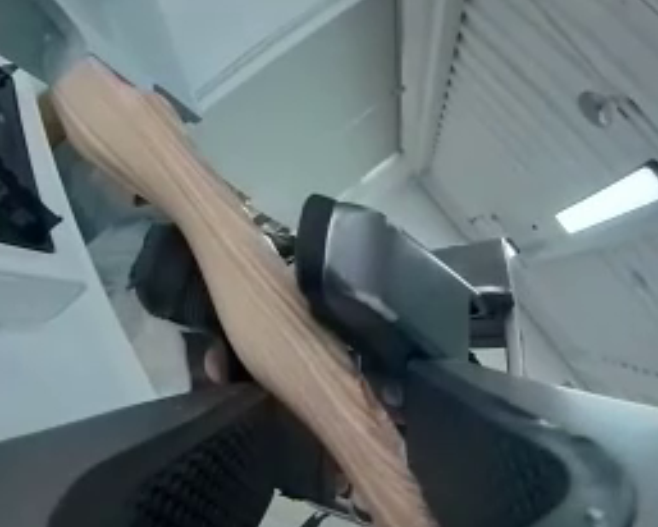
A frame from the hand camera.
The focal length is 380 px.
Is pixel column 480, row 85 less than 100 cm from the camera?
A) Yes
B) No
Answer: B)
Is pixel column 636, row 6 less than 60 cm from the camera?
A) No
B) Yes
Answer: A)
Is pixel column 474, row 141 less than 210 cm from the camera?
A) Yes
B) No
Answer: B)
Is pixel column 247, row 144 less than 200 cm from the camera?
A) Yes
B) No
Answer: B)
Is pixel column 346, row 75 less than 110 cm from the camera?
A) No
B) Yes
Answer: A)
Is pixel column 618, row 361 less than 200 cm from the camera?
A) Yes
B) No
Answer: B)
